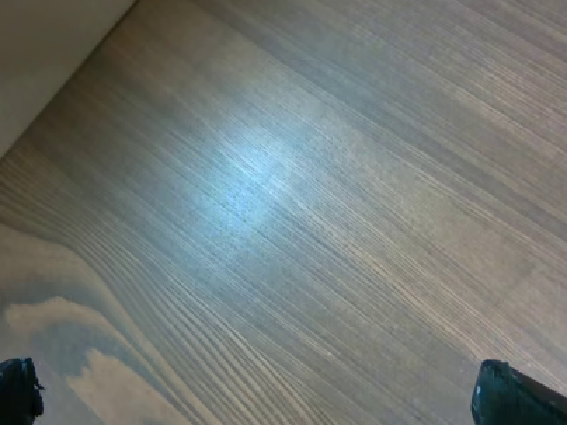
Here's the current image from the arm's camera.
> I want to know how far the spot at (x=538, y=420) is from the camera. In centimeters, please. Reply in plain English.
Seen from the camera, the spot at (x=538, y=420) lies at a depth of 7.6 cm.
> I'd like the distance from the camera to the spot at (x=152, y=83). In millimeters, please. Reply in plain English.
The depth of the spot at (x=152, y=83) is 474 mm.
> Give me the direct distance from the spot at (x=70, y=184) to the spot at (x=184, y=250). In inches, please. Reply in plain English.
A straight line from the spot at (x=70, y=184) to the spot at (x=184, y=250) would be 5.7 in long.
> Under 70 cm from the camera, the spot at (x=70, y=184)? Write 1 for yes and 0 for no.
1
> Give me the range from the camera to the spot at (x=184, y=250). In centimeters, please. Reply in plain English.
The spot at (x=184, y=250) has a depth from the camera of 44.4 cm.
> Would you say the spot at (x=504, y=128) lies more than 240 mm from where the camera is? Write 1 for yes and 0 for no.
1
